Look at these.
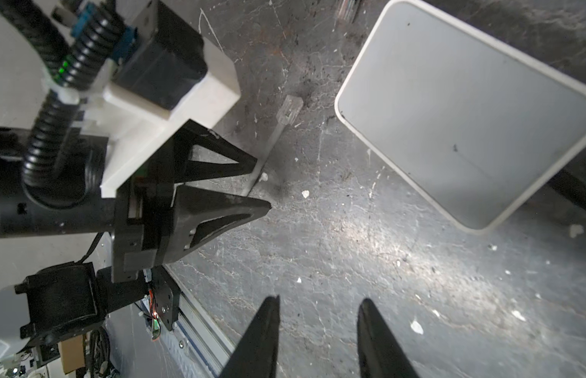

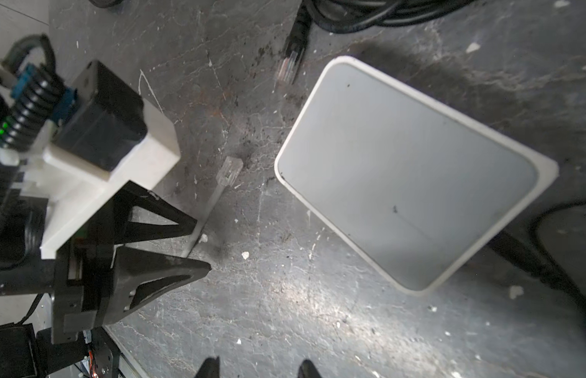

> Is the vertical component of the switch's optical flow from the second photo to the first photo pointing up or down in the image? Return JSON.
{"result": "up"}
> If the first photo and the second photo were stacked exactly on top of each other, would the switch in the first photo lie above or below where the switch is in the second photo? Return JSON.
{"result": "above"}
